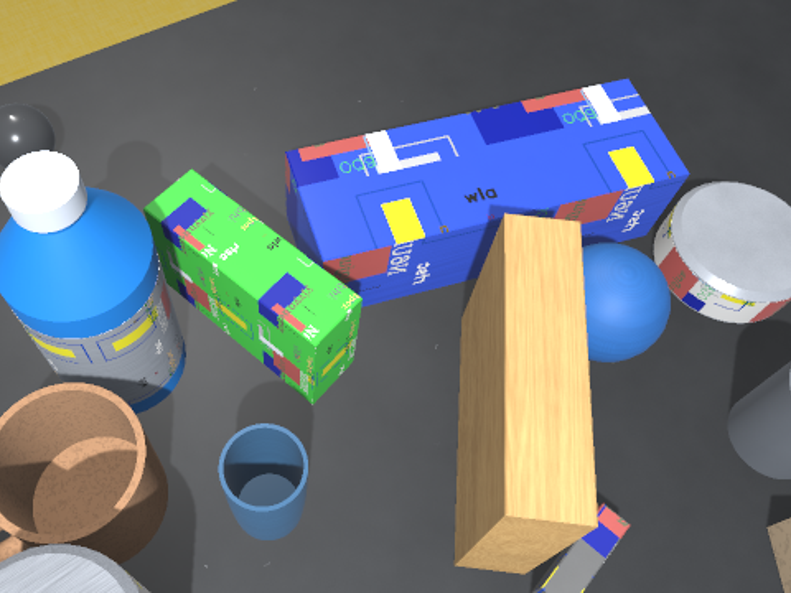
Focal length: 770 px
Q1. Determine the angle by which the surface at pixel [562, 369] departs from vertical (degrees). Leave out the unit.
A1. 90

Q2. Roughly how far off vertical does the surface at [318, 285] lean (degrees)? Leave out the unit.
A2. 90

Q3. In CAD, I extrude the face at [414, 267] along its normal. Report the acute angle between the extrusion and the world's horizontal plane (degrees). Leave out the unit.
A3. 0

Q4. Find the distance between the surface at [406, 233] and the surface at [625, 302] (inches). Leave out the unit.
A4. 5

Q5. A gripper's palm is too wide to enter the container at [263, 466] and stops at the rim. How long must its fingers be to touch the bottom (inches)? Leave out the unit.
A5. 3

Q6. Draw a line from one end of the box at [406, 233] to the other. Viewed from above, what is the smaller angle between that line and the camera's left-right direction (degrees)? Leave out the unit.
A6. 19

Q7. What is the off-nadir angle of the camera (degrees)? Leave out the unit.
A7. 30

